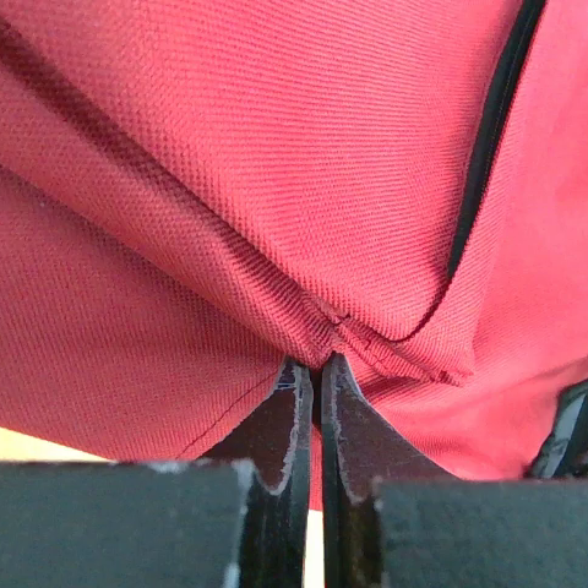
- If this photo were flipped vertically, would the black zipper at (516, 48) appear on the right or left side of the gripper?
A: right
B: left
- A
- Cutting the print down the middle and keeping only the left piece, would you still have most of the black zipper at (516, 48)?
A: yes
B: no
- B
